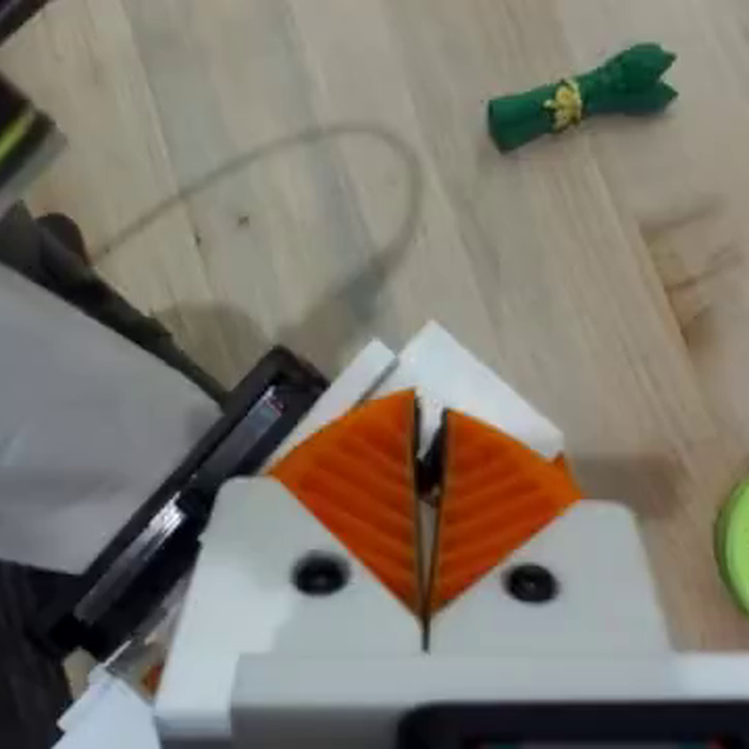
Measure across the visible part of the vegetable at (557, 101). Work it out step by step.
True span: about 9.3 cm
Edges: (487, 120), (662, 75)
Span in the image = sqrt((662 - 487)^2 + (120 - 75)^2) = 181 px
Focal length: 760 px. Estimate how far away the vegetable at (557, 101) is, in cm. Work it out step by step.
Distance = focal length * true span / span in the image = 760 * 9.3 / 181 = 39.0 cm
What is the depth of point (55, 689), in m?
1.313
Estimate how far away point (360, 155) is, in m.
0.419
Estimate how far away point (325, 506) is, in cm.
13.9
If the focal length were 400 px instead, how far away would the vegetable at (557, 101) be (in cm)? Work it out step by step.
Distance = focal length * true span / span in the image = 400 * 9.3 / 181 = 20.6 cm
